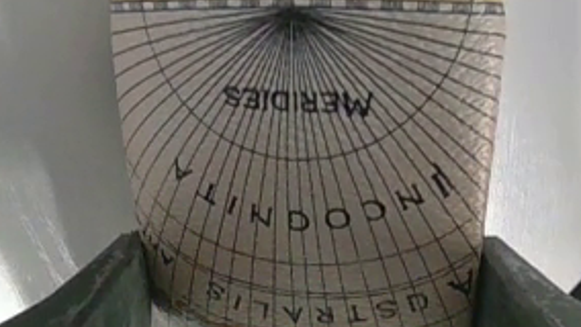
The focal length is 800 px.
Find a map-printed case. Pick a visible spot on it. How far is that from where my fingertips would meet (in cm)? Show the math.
Where the fingertips would meet: pixel (314, 250), depth ≈ 14.9 cm
Map-printed case: pixel (307, 129), depth ≈ 11.9 cm
Ahead = object depth − fingertip depth = 11.9 − 14.9 = -3.0 cm
Right of the fingertips ≈ -0.1 cm
Down from the fingertips ≈ -2.2 cm
Total distance = √(ahead² + right² + down²) = √((-3.0)² + (-0.1)² + (-2.2)²) = 3.7 cm
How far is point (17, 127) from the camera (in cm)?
14.3
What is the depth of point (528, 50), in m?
0.290
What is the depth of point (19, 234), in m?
0.153
